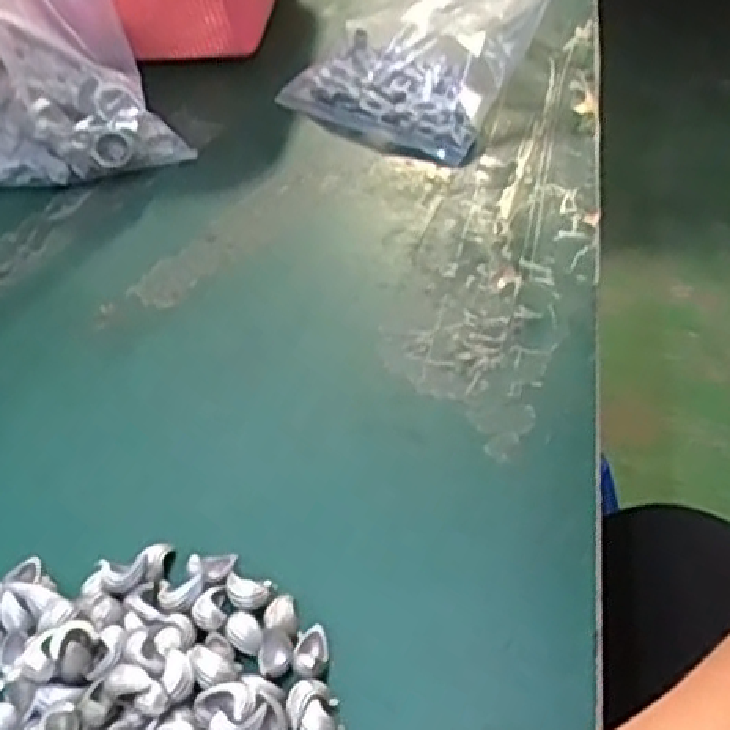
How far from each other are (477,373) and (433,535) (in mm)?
88

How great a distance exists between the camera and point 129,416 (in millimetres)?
460

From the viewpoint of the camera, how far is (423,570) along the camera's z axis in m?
0.385

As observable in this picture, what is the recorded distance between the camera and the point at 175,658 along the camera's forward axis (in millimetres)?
349

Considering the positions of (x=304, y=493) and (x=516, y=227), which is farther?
(x=516, y=227)

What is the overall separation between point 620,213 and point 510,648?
1.364 metres

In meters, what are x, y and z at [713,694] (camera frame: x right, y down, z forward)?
(0.091, 0.086, 0.252)

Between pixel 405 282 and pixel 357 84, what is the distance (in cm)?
17.2

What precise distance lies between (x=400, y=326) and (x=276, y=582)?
0.496ft

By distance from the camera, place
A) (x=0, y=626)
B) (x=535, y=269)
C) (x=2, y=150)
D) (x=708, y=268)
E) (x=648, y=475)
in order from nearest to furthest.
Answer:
(x=0, y=626)
(x=535, y=269)
(x=2, y=150)
(x=648, y=475)
(x=708, y=268)

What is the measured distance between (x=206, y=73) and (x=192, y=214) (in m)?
0.158

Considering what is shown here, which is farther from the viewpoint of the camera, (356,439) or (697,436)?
(697,436)

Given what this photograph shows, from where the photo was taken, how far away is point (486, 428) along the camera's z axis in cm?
42.8

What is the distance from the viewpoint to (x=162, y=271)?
1.738 ft

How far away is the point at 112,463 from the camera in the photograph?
442mm

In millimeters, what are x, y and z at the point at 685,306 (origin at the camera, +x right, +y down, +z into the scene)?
(471, -87, 1416)

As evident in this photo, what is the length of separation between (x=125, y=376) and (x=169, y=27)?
0.274 m

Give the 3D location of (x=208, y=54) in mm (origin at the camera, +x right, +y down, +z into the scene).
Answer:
(-105, -209, 652)

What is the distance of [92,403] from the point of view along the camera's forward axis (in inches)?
18.37

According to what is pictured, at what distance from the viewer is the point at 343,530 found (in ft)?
1.323

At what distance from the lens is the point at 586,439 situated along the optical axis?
413mm

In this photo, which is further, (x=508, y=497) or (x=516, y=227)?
(x=516, y=227)

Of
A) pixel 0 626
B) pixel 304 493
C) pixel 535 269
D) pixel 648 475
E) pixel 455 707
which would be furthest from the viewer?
pixel 648 475
